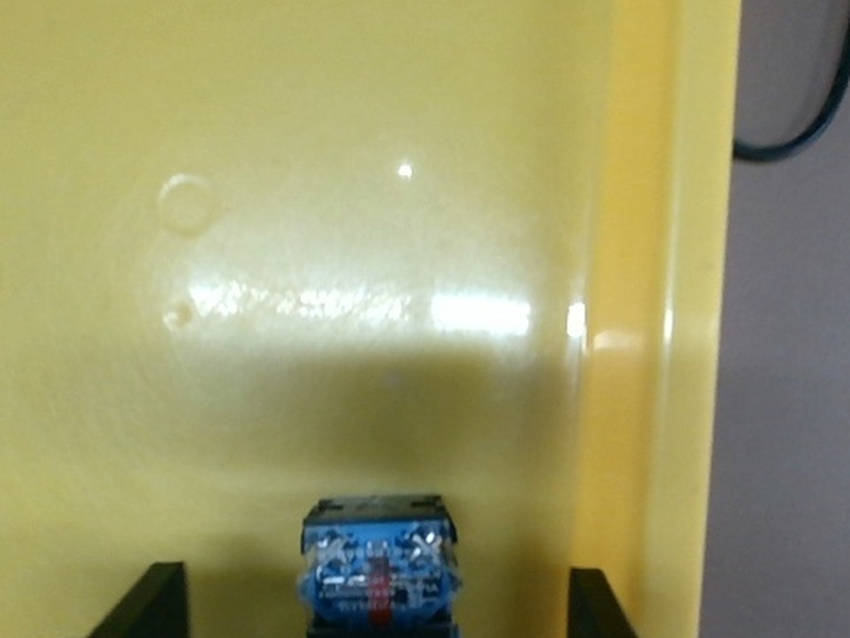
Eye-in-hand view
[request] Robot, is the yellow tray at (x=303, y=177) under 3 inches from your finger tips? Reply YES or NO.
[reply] NO.
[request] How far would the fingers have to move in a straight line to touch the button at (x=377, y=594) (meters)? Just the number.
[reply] 0.01
